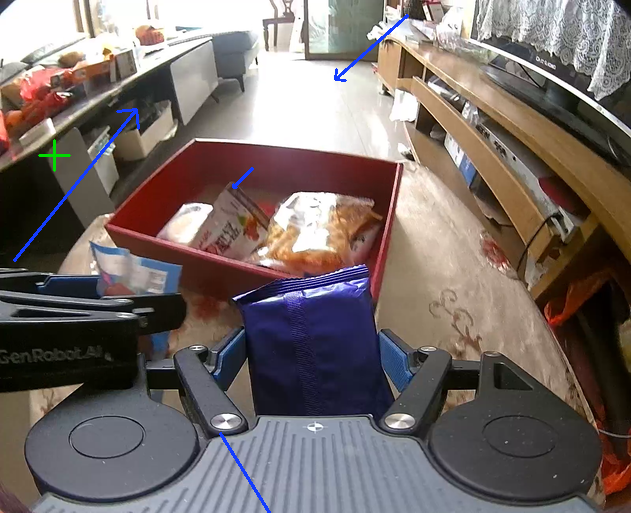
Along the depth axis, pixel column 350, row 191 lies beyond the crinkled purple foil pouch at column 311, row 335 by 0.205 m.
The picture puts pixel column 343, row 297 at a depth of 0.131 m.
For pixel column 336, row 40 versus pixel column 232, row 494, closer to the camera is pixel column 232, row 494.
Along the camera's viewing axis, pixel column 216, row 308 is 0.263 m out.
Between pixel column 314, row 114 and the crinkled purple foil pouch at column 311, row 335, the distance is 1.267 m.
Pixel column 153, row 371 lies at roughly 0.079 m from the camera.
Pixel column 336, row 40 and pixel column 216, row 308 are 2.607 m apart.
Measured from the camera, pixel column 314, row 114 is 1.180 m away.
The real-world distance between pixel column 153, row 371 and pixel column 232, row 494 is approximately 0.058 m.
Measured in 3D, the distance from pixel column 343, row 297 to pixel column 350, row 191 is 0.225 m.
